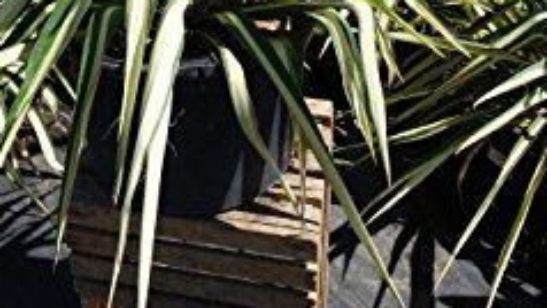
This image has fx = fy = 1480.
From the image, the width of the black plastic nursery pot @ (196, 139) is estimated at 25.8 centimetres.
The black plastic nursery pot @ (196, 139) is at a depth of 191.0 centimetres.
